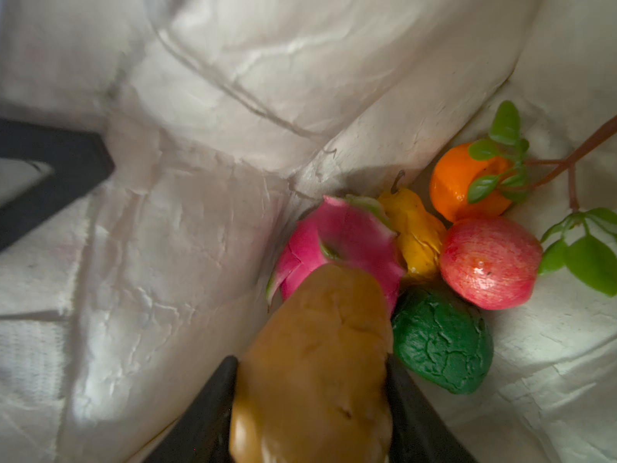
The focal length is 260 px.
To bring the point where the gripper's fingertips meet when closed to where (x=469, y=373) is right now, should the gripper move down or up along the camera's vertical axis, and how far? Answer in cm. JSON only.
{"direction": "down", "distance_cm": 3.6}

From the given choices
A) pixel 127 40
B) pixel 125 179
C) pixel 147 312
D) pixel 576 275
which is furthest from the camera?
pixel 576 275

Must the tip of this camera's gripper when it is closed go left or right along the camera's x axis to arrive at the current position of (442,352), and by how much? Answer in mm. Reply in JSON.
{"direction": "right", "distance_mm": 87}

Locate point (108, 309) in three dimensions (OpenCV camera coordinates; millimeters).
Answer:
(-86, 31, 112)

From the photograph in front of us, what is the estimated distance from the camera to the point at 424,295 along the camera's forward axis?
0.18 meters

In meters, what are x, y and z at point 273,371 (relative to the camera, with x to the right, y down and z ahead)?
(-0.010, 0.038, 0.077)

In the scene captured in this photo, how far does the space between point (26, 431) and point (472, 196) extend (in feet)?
0.90

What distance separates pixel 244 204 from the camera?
0.510 ft

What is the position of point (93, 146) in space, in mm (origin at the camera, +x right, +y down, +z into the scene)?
(-72, -27, 85)

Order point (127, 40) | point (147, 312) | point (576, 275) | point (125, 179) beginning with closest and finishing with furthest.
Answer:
point (127, 40) → point (125, 179) → point (147, 312) → point (576, 275)

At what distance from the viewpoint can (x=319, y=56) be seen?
0.09 meters

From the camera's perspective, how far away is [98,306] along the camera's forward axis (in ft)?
0.36

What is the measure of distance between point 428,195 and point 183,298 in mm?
213

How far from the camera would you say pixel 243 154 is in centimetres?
12.8

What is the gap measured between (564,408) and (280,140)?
0.739ft

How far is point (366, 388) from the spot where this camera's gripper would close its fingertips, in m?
0.03

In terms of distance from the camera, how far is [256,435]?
6.9cm

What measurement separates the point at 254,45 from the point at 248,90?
0.050ft

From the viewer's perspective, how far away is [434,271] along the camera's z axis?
0.19m

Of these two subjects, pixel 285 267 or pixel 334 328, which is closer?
pixel 334 328

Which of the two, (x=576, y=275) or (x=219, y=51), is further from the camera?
(x=576, y=275)

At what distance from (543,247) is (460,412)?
12.7 centimetres

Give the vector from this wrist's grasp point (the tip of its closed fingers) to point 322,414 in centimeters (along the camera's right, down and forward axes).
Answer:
(0.5, -0.2, -2.5)

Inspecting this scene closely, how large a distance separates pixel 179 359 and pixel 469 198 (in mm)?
221

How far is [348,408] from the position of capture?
73 mm

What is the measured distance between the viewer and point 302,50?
3.23 inches

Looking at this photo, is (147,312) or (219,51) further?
(147,312)
